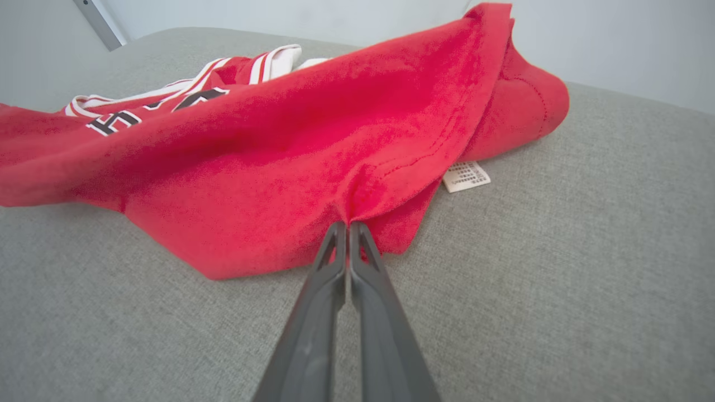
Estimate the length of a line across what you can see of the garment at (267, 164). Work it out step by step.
Real span: about 28.1 cm
Edges: (86, 203), (567, 101)
Span in pixels = sqrt((567 - 86)^2 + (203 - 101)^2) = 492 px
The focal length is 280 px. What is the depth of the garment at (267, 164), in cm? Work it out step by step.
Depth = focal length * real span / span in pixels = 280 * 28.1 / 492 = 16.0 cm
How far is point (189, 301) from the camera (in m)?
0.13
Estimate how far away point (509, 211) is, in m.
0.14
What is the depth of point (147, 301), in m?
0.13
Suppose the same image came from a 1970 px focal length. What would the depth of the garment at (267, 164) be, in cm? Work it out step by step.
Depth = focal length * real span / span in pixels = 1970 * 28.1 / 492 = 112.5 cm
